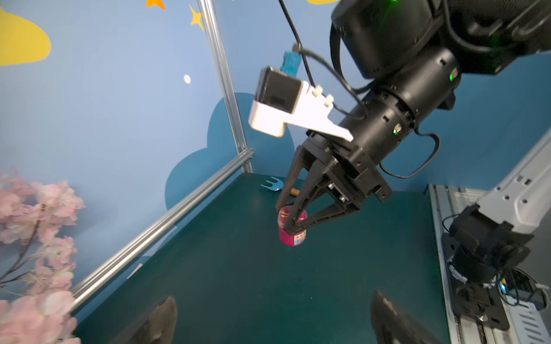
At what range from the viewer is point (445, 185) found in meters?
0.614

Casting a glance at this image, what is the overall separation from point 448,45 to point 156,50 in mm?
627

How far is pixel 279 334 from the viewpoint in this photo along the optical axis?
346 mm

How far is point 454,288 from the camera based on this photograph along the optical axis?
1.205ft

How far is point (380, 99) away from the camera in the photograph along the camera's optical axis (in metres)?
0.176

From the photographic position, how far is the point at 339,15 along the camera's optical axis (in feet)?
0.539

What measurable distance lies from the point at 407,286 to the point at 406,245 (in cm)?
10.6

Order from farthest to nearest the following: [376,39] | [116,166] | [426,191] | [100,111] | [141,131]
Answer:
[426,191]
[141,131]
[116,166]
[100,111]
[376,39]

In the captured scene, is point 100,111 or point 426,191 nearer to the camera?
point 100,111

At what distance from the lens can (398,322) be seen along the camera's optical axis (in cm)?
7.1

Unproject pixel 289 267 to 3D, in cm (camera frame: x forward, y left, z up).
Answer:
(45.6, -3.2, -21.9)

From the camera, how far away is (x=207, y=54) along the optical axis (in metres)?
0.679

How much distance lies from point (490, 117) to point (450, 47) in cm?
53.6

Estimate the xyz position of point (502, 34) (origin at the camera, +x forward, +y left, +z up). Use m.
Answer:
(0.157, -0.168, 0.095)

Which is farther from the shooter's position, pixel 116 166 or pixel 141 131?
pixel 141 131

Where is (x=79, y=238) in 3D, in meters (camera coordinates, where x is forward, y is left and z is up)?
(0.428, 0.453, -0.144)

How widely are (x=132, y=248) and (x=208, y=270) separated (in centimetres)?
20.6

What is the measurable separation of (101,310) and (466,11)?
73.5 centimetres

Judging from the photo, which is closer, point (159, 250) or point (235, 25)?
point (159, 250)

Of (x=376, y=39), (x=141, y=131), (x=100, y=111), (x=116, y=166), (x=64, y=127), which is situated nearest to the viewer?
(x=376, y=39)

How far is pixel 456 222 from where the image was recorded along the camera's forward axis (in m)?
0.370

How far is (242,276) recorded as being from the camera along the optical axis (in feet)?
1.487

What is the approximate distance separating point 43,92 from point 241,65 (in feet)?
1.653
